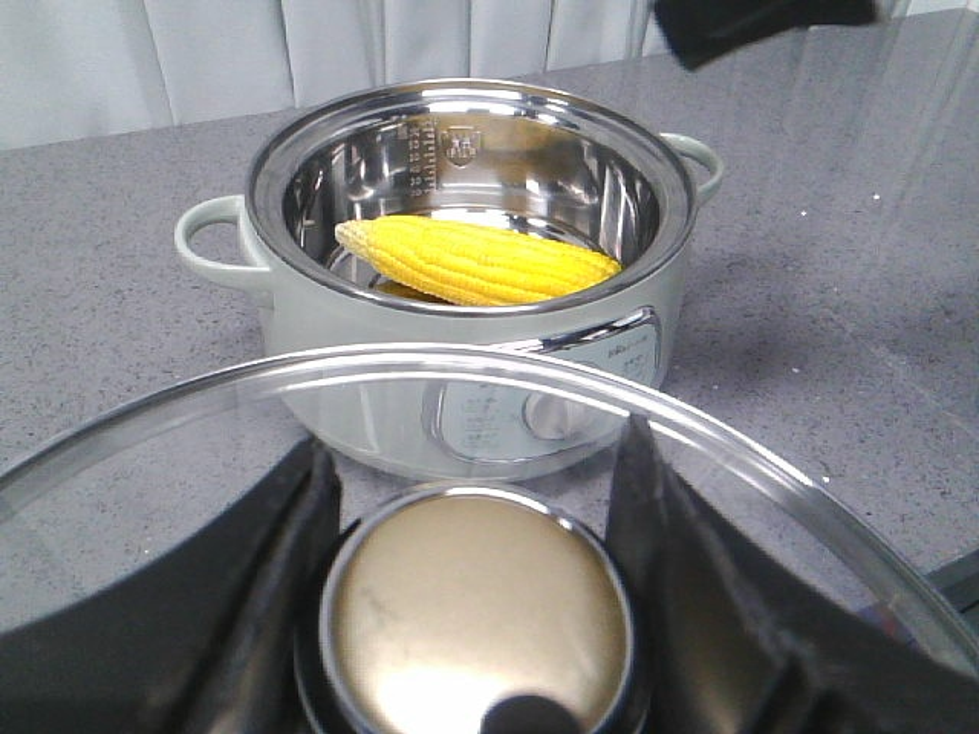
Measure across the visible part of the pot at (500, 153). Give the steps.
Physical size: about 24.6 cm
Edge pixels: (202, 202), (687, 243)
Apparent size = sqrt((687 - 202)^2 + (243 - 202)^2) = 487 px
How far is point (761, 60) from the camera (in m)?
0.883
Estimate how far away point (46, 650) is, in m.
0.064
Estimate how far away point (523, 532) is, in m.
0.101
